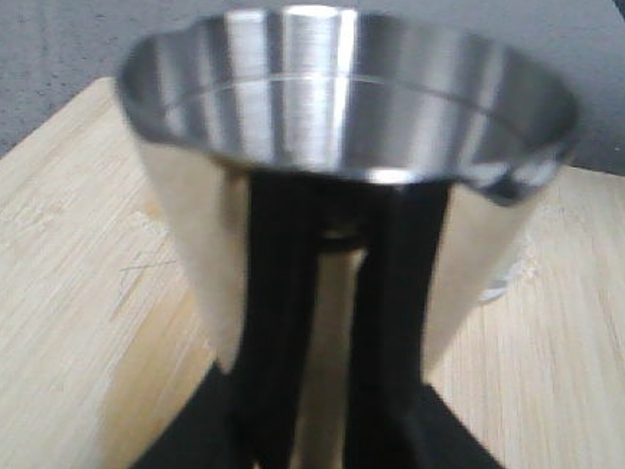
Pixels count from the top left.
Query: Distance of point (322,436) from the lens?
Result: 8.2 cm
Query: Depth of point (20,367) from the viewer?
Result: 18.4 cm
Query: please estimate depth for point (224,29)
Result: 8.6 cm
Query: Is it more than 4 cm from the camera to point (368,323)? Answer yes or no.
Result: Yes
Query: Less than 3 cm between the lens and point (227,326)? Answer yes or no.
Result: No
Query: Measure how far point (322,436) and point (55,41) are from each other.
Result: 37.4 cm
